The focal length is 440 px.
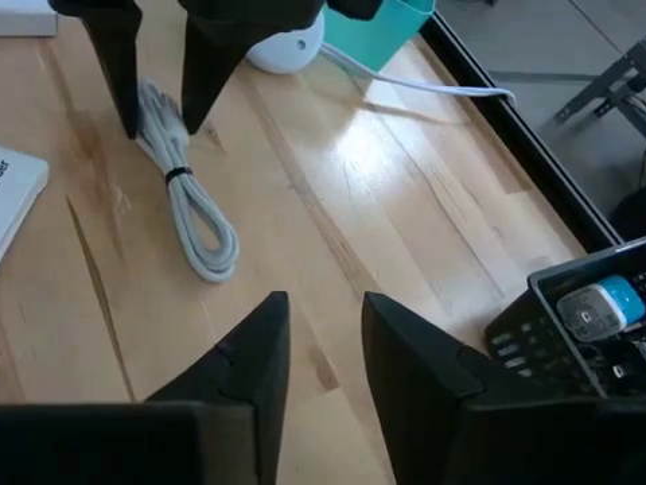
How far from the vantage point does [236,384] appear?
62 millimetres

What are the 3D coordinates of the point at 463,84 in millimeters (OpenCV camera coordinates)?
(132, -150, 423)

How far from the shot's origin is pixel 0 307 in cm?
15.4

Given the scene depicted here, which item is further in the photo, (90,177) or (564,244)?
(564,244)

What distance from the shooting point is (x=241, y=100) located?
10.85 inches

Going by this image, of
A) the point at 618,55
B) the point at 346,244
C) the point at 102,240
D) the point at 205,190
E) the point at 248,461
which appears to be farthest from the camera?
the point at 618,55

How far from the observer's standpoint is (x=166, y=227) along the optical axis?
0.204 m

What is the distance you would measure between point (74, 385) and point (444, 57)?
1.375ft

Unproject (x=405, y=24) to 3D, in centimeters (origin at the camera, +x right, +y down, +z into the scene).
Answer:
(6.0, -15.9, 32.4)

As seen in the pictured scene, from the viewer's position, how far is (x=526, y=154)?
394mm

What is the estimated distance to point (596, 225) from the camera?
364 mm

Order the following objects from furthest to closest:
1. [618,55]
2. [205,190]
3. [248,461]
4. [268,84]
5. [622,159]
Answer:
[618,55] → [622,159] → [268,84] → [205,190] → [248,461]

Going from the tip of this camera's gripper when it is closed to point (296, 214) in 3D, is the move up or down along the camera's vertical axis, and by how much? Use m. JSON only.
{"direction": "up", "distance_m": 0.034}

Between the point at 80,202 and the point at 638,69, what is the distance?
308.0cm

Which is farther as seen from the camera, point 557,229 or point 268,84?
point 557,229

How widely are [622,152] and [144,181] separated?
3.370m

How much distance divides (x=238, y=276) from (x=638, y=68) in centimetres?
303.3

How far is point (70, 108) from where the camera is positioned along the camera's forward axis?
0.699 ft

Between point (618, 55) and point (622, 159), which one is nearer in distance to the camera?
point (622, 159)

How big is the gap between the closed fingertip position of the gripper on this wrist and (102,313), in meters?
0.111

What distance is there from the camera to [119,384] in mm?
161

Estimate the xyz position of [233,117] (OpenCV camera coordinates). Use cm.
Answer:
(-5.5, -7.6, 26.4)

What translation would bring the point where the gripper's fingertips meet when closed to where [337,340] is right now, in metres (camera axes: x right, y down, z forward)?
(0.004, 0.030, 0.107)

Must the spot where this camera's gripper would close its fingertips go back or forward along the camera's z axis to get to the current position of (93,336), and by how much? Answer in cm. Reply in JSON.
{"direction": "forward", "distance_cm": 5.5}

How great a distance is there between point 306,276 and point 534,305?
0.377 ft

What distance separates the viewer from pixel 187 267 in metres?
0.199

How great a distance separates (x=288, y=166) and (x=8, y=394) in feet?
0.587
